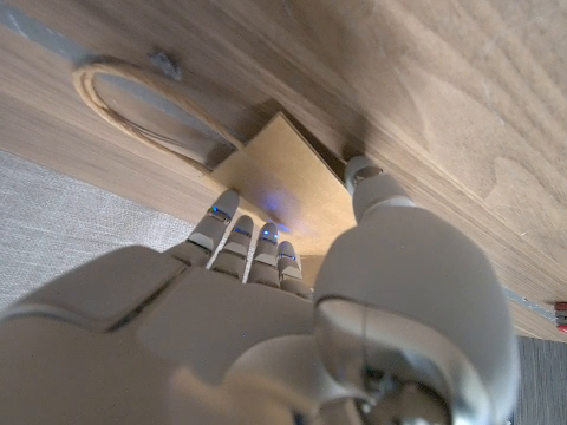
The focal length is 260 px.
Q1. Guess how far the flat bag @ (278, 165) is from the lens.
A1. 153 mm.

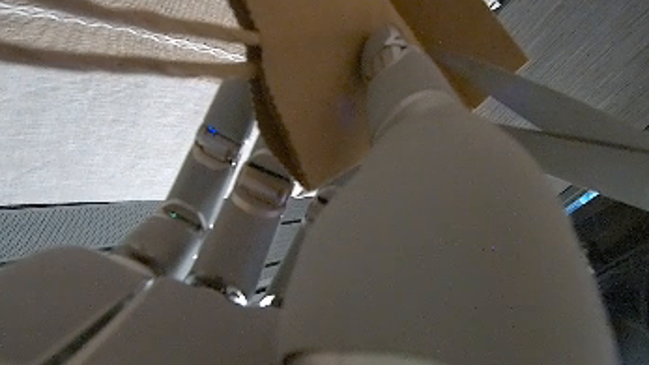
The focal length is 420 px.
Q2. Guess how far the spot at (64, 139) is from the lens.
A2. 623 mm.

